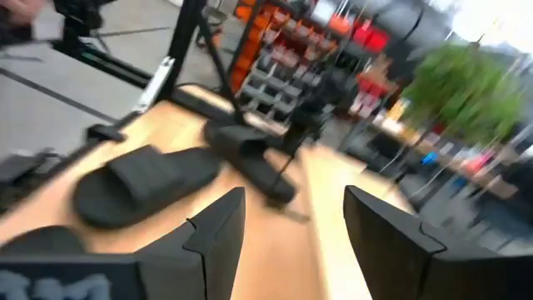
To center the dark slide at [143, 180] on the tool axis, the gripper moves 6.9 in left and 4.1 in down.
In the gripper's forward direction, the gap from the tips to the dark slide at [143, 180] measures 8.8 in.
